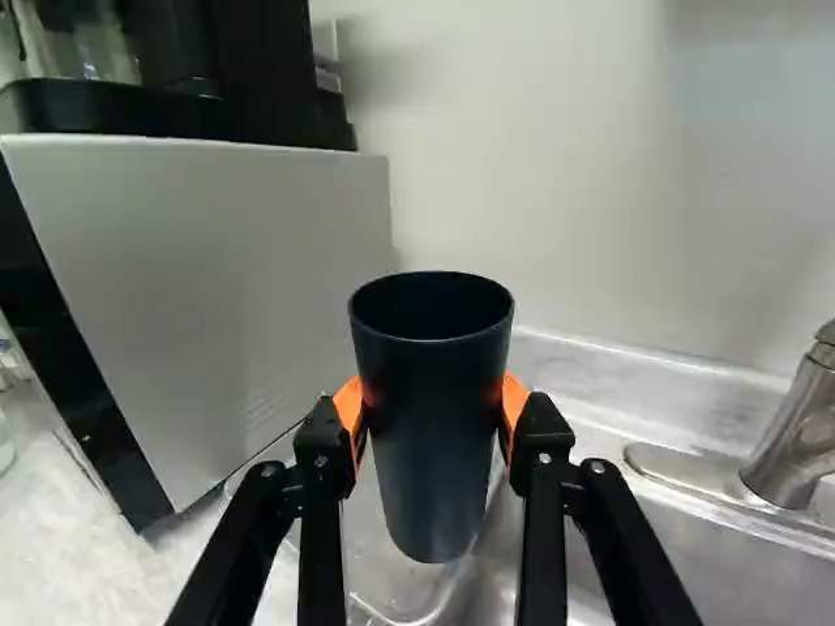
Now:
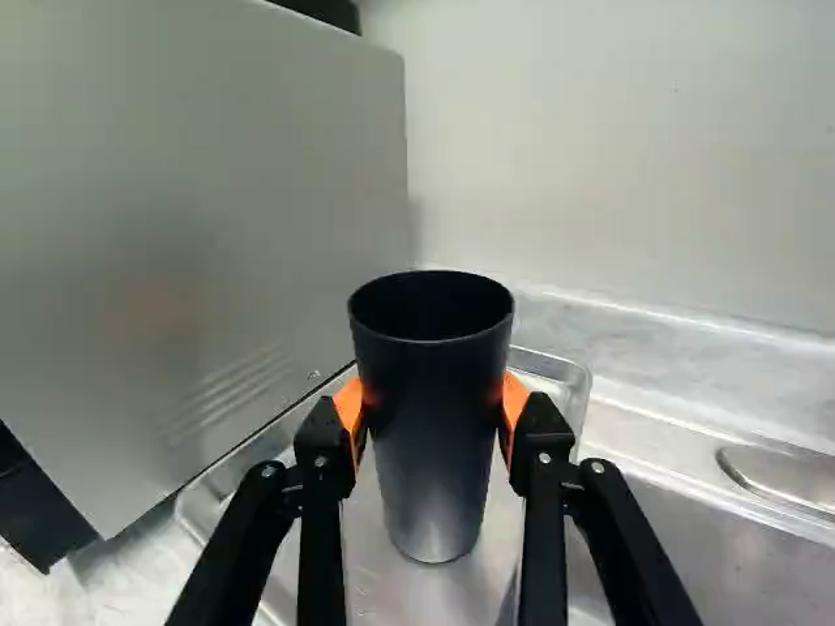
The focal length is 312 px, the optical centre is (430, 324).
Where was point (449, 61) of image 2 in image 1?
[422, 153]
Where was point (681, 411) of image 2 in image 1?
[605, 418]
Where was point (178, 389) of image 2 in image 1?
[229, 406]
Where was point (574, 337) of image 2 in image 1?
[524, 361]
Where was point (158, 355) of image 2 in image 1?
[219, 383]
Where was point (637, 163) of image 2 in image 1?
[560, 233]
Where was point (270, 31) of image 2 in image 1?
[295, 167]
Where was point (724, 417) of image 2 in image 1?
[637, 423]
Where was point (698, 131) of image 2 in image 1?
[599, 212]
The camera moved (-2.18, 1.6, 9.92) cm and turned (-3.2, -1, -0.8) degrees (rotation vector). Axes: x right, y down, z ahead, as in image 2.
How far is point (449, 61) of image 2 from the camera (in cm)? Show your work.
Same point in image 1: (422, 153)
Lens distortion: small
Without the rotation = (422, 153) rotated by (3.2, 1, 0.8) degrees = (430, 130)
Parallax in y = 130 − 61 = 69 px
Pixels from centre = 130 − 324 = -194 px
Depth = (focal length × move down − pixels from centre × move ahead) ÷ parallax = (312 × 1.6 − (-194) × 9.92) ÷ 69 = (499.2 − (-1924.48)) ÷ 69 = 2423.68 ÷ 69 = 35.1 cm
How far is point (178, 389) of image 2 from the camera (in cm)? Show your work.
Same point in image 1: (229, 406)
Lens distortion: small
Without the rotation = (229, 406) rotated by (3.2, 1, 0.8) degrees = (238, 384)
Parallax in x = 238 − 178 = 60 px
Pixels from centre = 238 − 430 = -192 px
Depth = (focal length × move right − pixels from centre × move ahead) ÷ parallax = (312 × (-2.18) − (-192) × 9.92) ÷ 60 = (-680.16 − (-1904.64)) ÷ 60 = 1224.48 ÷ 60 = 20.4 cm
